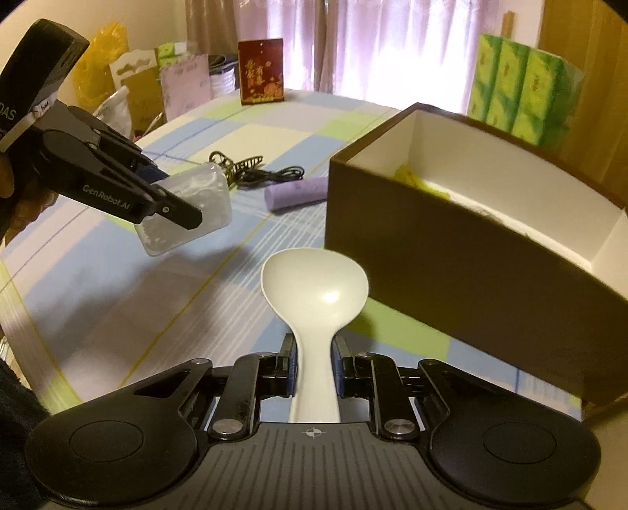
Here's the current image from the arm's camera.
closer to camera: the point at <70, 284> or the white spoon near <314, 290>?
The white spoon near <314, 290> is closest.
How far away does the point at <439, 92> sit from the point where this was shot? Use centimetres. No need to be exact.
Maybe 117 cm.
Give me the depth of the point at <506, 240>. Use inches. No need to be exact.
Maybe 6 in.
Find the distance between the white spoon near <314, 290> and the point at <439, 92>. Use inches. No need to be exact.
It comes to 58 in.
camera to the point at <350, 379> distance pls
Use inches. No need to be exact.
Roughly 4 in from the viewpoint.
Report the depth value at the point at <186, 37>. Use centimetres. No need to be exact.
About 136 cm.
